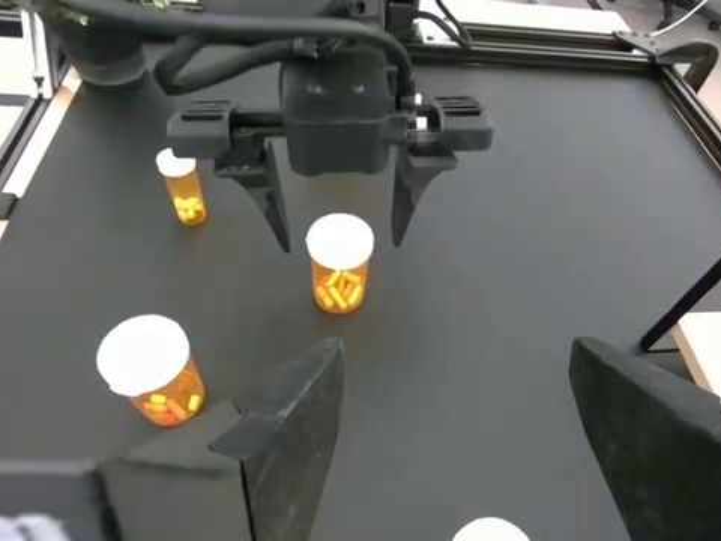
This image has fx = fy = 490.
Along where the gripper points, the separation between its tips and the orange medicine bottle located at 340,263 is twenty-one centimetres.
The side offset from the fingertips to the orange medicine bottle located at 340,263 works out to six centimetres left.
